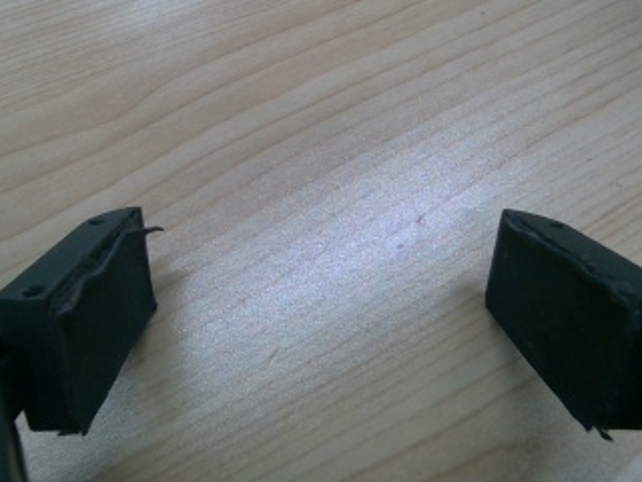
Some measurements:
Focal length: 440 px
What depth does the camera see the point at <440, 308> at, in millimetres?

~105 mm

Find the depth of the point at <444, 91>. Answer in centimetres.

~13.4 cm

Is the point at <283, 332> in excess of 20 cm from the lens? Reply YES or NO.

NO

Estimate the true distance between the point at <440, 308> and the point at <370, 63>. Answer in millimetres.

~80 mm

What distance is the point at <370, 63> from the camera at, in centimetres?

~13.7 cm

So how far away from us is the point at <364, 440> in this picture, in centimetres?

~9.1 cm

